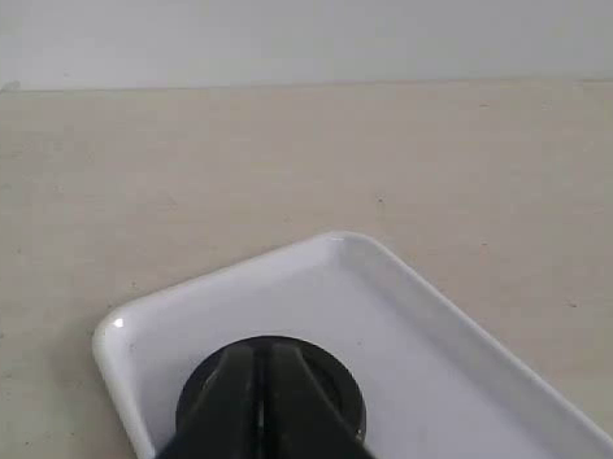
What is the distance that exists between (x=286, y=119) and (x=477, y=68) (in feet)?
0.714

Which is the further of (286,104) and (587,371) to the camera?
(286,104)

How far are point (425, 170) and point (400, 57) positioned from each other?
182mm

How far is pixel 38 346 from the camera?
35.1cm

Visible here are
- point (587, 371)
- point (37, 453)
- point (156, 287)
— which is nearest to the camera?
point (37, 453)

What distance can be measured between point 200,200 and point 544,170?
10.91 inches

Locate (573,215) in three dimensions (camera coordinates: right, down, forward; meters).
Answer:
(0.193, -0.010, 0.479)

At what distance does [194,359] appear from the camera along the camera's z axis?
1.137 ft

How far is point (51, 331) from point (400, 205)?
258mm

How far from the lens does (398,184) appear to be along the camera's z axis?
0.505 meters

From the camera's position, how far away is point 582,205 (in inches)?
19.32

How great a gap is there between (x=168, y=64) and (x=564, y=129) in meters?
0.379

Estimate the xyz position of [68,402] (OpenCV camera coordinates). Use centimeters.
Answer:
(-12.1, 8.8, 32.1)

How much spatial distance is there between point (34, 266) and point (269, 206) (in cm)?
16.8

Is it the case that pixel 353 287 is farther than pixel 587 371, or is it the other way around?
pixel 353 287

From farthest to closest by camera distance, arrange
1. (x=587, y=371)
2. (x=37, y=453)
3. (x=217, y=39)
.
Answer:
(x=217, y=39), (x=587, y=371), (x=37, y=453)

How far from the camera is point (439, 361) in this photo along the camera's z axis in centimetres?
35.4

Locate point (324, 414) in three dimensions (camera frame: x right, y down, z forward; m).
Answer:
(0.002, 0.026, 0.090)

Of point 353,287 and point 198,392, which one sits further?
point 353,287

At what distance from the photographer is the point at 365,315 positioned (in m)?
0.381

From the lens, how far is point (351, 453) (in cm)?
8.1

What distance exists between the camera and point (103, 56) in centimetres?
62.1

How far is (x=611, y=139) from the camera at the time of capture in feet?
1.898
